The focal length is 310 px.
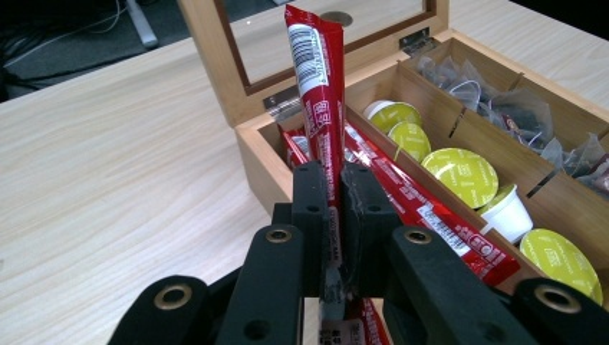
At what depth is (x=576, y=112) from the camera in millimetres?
226

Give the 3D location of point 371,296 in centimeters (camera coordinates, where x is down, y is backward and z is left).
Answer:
(3.3, -8.2, -1.8)

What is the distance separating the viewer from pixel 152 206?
0.267 m

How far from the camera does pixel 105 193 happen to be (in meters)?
0.276

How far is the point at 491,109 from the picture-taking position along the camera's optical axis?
9.23 inches

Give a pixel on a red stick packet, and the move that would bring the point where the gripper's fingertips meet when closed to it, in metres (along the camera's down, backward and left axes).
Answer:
[321,94], offset (-0.033, 0.005, 0.005)

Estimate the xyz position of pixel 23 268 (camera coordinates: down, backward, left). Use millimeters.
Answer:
(74, -236, 214)

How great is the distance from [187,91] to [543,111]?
13.57 inches

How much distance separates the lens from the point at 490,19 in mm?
453

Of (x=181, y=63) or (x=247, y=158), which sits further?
(x=181, y=63)

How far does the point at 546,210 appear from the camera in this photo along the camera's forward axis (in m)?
0.208

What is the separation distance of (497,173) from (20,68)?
194.3 centimetres

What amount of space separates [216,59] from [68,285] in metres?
0.198

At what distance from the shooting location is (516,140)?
0.207m

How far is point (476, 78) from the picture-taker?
0.859ft

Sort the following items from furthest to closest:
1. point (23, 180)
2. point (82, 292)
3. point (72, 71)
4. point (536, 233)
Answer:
point (72, 71) → point (23, 180) → point (82, 292) → point (536, 233)

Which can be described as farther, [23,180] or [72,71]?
[72,71]

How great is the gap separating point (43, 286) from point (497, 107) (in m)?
0.376
